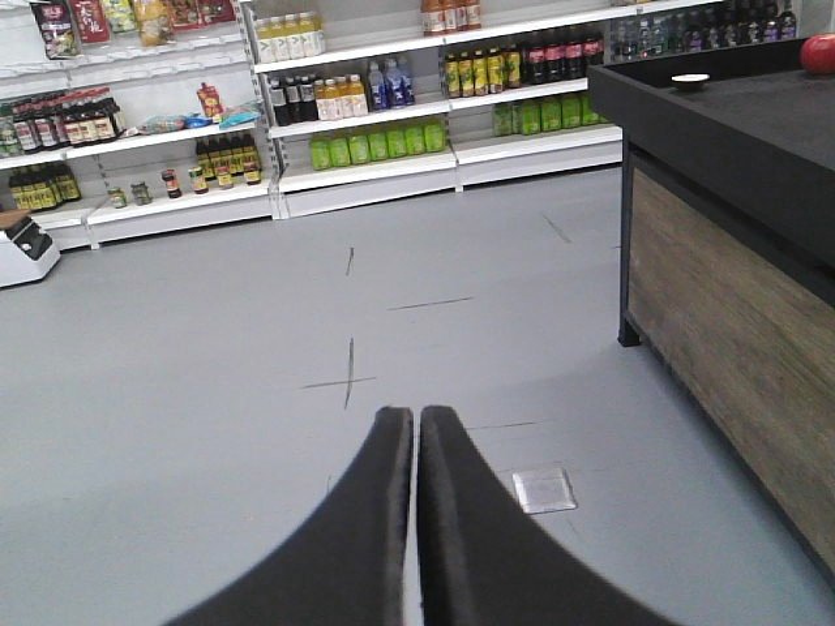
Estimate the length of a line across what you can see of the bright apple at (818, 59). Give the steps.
Real size ≈ 8.2 cm
Opposite edges: (818, 35), (818, 73)
Size in pixels = 73 − 35 = 38 px
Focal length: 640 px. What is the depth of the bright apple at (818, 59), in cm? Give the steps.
Distance = focal length × real size ÷ size in pixels = 640 × 8.2 ÷ 38 = 138.1 cm
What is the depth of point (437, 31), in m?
3.171
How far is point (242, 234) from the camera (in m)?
3.171
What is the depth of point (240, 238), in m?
3.116
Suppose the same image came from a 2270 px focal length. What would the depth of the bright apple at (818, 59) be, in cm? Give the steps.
Distance = focal length × real size ÷ size in pixels = 2270 × 8.2 ÷ 38 = 489.8 cm
